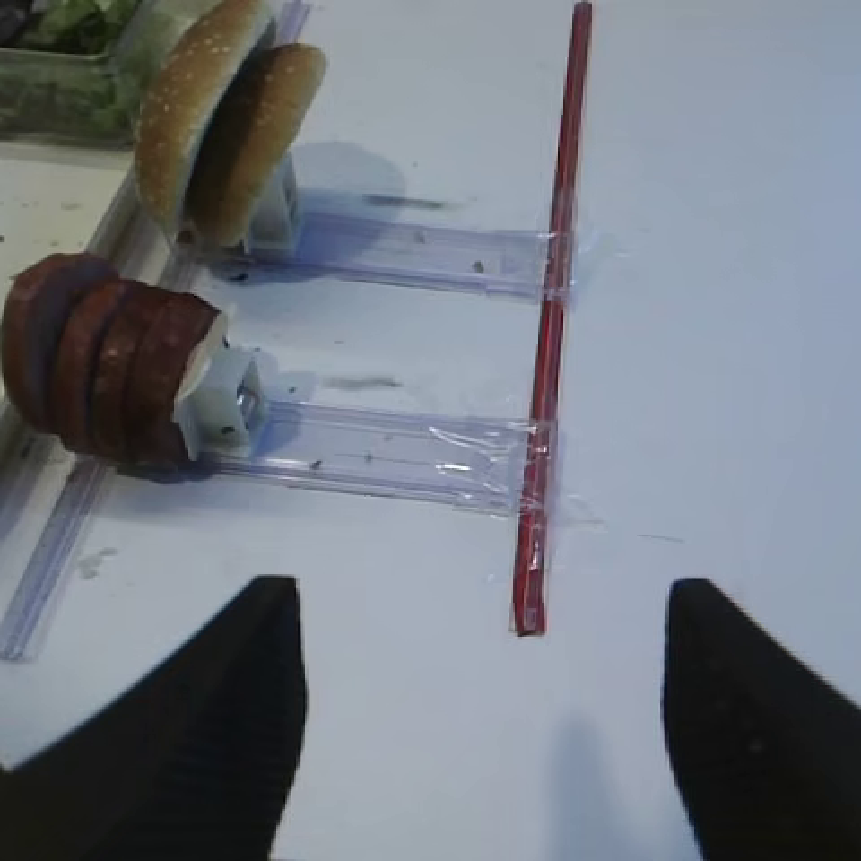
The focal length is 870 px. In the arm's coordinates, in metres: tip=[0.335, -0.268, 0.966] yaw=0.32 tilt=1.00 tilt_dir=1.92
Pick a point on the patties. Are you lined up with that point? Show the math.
Patties: pixel (95, 359)
Going straight down, the gripper lands at: (505, 859)
Offset right in the picture ≈ -0.132 m
Offset up in the picture ≈ 0.139 m
Picture right, in the arm's axes = (cos(yaw), sin(yaw)) = (cos(0.32), sin(0.32)) = (0.949, 0.315)
Picture up, in the arm's axes = (-sin(yaw), cos(yaw)) = (-0.315, 0.949)
Move = offset right * picture right + offset up * picture up = -0.132 * (0.949, 0.315) + 0.139 * (-0.315, 0.949) = (-0.169, 0.090) m
Goal = tip + move = (0.335, -0.268) + (-0.169, 0.090) = (0.166, -0.178) m
Distance to move = sqrt((-0.169)^2 + 0.090^2) = 0.191 m
Lined up (within 0.02 m)? 0.191 >= 0.02, so no
